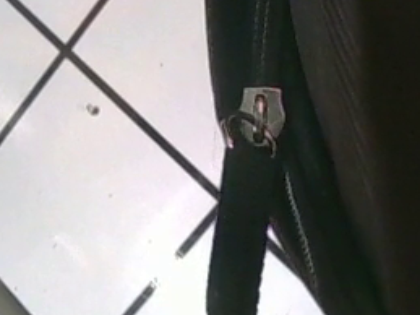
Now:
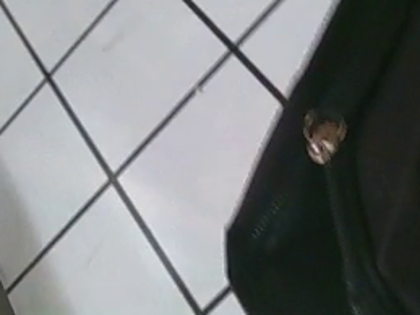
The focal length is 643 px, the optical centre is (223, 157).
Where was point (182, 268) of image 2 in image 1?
[35, 7]
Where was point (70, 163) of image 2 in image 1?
out of view
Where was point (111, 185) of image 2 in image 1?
out of view
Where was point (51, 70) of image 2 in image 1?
out of view
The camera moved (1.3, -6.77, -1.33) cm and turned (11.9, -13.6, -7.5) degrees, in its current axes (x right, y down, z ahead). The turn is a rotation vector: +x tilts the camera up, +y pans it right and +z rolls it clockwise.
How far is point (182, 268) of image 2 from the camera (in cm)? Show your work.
Match in image 1: (35, 7)
Lens distortion: small
Without the rotation = (35, 7) rotated by (-11.9, 13.6, 7.5) degrees = (207, 134)
Parallax in y = 134 - 268 = -134 px
Pixels from centre = 134 - 157 = -23 px
Depth = (focal length × move down - pixels from centre × move ahead) / parallax = (643 × (-6.77) - (-23) × (-1.33)) / (-134) = (-4353.11 - 30.59) / (-134) = -4383.7 / (-134) = 32.7 cm
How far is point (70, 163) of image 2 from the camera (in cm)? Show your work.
Match in image 1: out of view, so can't triangulate
Estimated depth ≈ 38.6 cm
